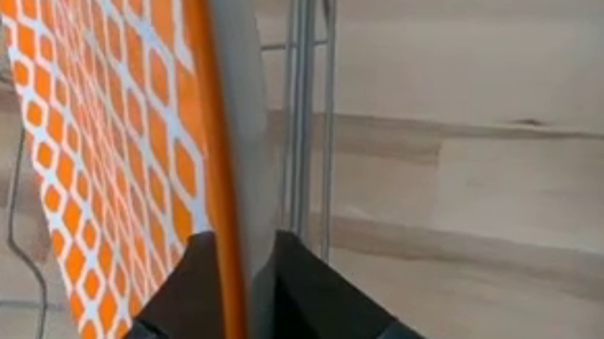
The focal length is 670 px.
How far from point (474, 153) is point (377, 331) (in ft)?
0.732

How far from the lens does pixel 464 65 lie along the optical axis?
0.296m

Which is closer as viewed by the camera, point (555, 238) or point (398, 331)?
point (398, 331)

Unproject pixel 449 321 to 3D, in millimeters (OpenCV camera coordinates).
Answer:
(55, 58, 273)

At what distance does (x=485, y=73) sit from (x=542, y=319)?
9.9cm

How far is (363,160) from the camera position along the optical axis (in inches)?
11.72

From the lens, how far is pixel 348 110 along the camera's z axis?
0.998ft

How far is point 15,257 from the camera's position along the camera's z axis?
1.079ft

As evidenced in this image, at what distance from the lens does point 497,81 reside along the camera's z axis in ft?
0.954

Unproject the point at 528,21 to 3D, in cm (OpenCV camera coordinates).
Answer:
(9.0, -6.0, 29.3)

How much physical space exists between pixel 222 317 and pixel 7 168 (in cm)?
31.1

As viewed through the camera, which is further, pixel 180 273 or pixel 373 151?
pixel 373 151

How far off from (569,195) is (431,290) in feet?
0.204

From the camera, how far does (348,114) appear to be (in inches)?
11.95

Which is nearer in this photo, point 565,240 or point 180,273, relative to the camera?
point 180,273

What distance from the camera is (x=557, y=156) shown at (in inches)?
10.92

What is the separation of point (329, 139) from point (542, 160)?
8.3cm

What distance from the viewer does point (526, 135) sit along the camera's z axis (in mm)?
283

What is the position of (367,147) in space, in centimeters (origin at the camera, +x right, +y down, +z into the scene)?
(2.6, -0.9, 29.8)

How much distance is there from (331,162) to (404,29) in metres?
0.067

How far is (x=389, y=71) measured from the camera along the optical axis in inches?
11.99
